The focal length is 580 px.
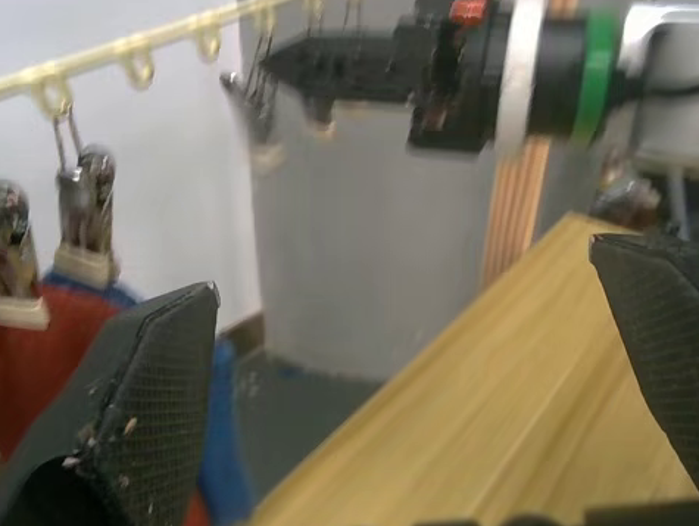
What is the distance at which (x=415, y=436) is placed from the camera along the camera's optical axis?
1.310 feet

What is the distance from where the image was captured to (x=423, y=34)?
0.687 ft

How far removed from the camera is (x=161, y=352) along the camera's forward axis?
0.081 meters

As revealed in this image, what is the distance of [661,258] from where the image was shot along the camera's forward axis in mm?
84

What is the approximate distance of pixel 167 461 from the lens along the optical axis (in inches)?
3.09

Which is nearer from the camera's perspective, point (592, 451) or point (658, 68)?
point (658, 68)

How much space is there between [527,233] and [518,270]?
42 mm

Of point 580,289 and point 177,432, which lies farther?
point 580,289

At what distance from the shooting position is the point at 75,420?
6.6 cm

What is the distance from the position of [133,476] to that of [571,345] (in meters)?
0.464

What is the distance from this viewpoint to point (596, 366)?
1.517 ft

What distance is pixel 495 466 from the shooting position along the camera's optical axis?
38.2 cm

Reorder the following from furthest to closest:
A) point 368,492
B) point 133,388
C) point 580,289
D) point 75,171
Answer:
point 580,289
point 368,492
point 75,171
point 133,388

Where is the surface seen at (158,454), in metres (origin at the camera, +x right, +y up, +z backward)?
(-0.025, -0.025, -0.076)

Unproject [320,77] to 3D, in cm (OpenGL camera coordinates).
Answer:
(-1.1, 7.2, -22.5)

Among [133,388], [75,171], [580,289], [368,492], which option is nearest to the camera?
[133,388]

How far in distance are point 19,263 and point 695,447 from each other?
20.8 centimetres

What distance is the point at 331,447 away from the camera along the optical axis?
0.389m

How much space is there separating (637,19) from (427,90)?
0.078m

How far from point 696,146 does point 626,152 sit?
0.081ft

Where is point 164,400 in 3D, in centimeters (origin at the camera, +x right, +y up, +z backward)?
(-2.5, -1.9, -7.9)
